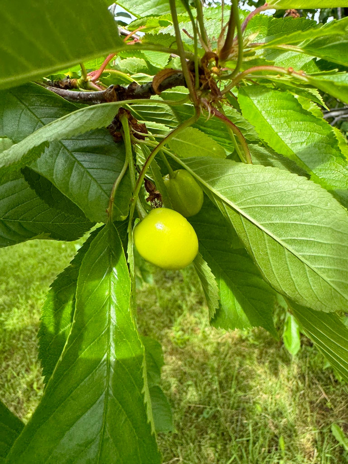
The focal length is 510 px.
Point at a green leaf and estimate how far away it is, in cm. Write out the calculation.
Position in the image: (60, 312)
Opposite edges: (44, 381), (94, 230)
Apparent span = sqrt((94 - 44)^2 + (381 - 230)^2) = 159 px
Real span ≈ 5.8 cm
Depth = focal length * real span / apparent span = 510 * 5.8 / 159 = 18.6 cm
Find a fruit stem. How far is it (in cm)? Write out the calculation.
Position in the image: (151, 158)
Opposite edges: (129, 221), (198, 113)
Apparent span = sqrt((198 - 129)^2 + (221 - 113)^2) = 128 px
Real span ≈ 4.0 cm
Depth = focal length * real span / apparent span = 510 * 4.0 / 128 = 15.9 cm
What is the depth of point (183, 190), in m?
0.176
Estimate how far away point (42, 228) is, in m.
0.199
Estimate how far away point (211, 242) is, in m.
0.209
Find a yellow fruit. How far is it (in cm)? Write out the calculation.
Position in the image: (166, 239)
Opposite edges: (139, 222), (194, 258)
Apparent span = sqrt((194 - 139)^2 + (258 - 222)^2) = 66 px
Real span ≈ 2.0 cm
Depth = focal length * real span / apparent span = 510 * 2.0 / 66 = 15.5 cm
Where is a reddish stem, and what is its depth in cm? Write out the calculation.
Position in the image: (265, 68)
Opposite edges: (222, 90), (302, 71)
Apparent span = sqrt((302 - 222)^2 + (90 - 71)^2) = 82 px
Real span ≈ 2.3 cm
Depth = focal length * real span / apparent span = 510 * 2.3 / 82 = 14.3 cm
